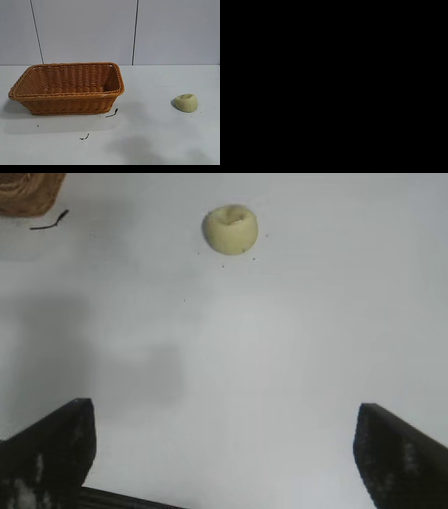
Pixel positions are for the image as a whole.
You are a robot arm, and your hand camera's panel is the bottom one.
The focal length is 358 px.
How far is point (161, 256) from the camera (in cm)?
43.0
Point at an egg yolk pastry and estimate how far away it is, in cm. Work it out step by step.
Location: (230, 229)
Opposite edges: (230, 204), (230, 255)
Apparent size = 255 - 204 = 51 px
True size ≈ 6.0 cm
Depth = focal length * true size / apparent size = 358 * 6.0 / 51 = 42.1 cm
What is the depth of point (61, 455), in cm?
9.8
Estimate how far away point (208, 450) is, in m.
0.351
